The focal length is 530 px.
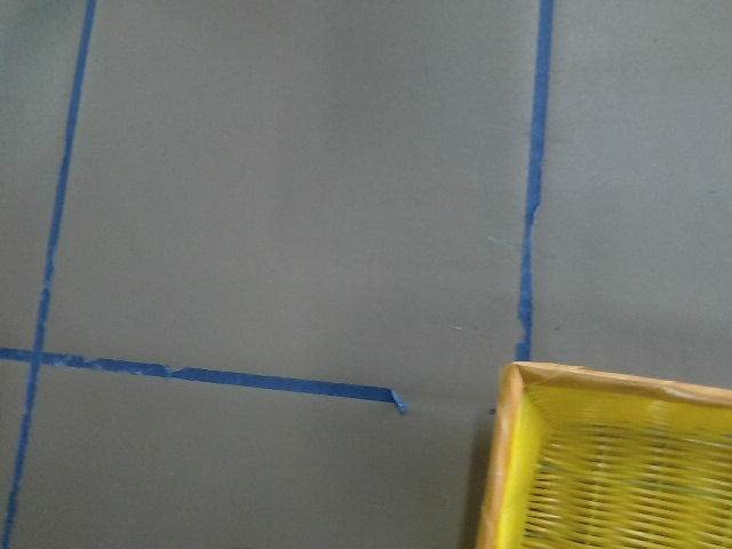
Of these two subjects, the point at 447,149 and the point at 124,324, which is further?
the point at 124,324

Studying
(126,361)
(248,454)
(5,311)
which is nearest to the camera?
(248,454)

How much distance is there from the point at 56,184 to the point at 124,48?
0.137 meters

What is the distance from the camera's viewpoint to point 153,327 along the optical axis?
1.421 feet

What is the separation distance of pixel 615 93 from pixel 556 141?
0.054 metres

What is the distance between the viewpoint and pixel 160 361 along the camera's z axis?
0.428 metres

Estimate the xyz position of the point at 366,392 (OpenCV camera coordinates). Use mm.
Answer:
(-1, 89, 390)

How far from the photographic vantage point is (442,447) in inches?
14.67

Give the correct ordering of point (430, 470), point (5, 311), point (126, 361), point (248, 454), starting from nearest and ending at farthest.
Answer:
point (430, 470)
point (248, 454)
point (126, 361)
point (5, 311)

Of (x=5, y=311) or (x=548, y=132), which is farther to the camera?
(x=5, y=311)

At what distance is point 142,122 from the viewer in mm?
463

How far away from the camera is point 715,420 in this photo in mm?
302

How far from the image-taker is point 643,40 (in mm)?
382

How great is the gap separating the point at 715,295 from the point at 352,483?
0.917ft

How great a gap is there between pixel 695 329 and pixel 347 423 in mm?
247

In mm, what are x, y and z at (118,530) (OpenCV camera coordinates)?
(-196, 203, 415)

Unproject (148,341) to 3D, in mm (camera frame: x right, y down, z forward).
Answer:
(-179, 56, 432)

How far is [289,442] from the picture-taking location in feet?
1.300

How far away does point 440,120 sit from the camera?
0.406m

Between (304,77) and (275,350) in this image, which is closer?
(275,350)

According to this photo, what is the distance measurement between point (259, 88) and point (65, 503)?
0.376 meters

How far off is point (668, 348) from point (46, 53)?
0.583 metres

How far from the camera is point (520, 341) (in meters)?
0.372
